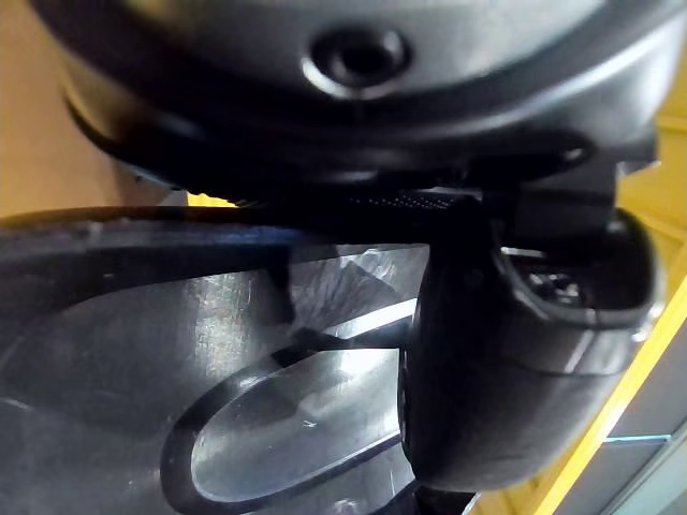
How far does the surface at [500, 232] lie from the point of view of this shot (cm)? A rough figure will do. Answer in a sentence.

The surface at [500, 232] has a depth from the camera of 5cm.

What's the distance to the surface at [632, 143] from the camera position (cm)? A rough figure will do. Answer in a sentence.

The surface at [632, 143] is at a depth of 5cm.

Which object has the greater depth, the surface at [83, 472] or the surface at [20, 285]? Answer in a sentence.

Comparing the surface at [20, 285] and the surface at [83, 472], the more distant object is the surface at [83, 472].

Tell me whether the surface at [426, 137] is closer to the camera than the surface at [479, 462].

yes

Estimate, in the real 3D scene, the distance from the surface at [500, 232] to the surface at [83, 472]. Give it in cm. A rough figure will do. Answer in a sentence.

From the surface at [500, 232] to the surface at [83, 472] it is 10cm.

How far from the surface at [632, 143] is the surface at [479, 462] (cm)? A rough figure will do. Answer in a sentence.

The surface at [479, 462] and the surface at [632, 143] sit about 6cm from each other.

